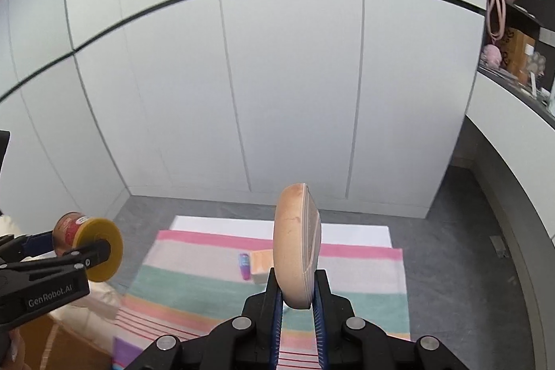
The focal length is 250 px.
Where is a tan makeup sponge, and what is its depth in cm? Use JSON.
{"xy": [298, 225], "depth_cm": 10.1}
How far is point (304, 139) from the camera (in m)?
0.95
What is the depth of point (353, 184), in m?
1.08
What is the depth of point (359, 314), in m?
0.42
